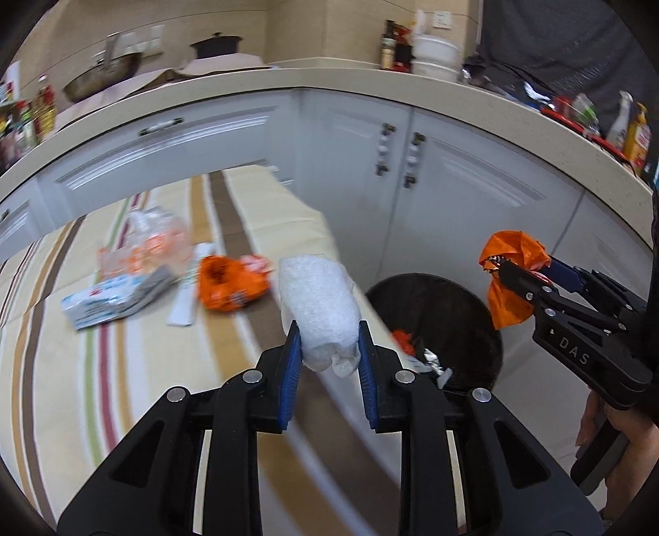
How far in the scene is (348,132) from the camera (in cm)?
56.9

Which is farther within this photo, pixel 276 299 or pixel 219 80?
pixel 219 80

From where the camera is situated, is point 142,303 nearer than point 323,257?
No

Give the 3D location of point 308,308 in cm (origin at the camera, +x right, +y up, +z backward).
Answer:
(-1.0, -1.9, -11.2)

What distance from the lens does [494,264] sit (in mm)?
169

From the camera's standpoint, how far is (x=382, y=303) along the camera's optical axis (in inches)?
18.26

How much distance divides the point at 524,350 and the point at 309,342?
50.3 cm

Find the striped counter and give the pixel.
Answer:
(123, 371)

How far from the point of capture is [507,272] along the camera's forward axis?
15.0 cm

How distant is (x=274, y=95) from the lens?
59.0cm

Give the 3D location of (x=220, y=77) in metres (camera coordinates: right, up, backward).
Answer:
(-0.272, 0.465, -0.453)

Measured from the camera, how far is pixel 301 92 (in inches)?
24.71

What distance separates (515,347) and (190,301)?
557mm

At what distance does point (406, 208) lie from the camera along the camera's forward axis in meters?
0.527

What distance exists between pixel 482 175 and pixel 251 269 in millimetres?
389

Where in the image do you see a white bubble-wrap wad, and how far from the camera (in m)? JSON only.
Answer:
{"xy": [319, 307], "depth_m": 0.112}

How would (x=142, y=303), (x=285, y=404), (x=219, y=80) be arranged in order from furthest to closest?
(x=219, y=80) > (x=142, y=303) > (x=285, y=404)

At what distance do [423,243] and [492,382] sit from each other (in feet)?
1.063

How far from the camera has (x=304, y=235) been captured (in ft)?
0.844
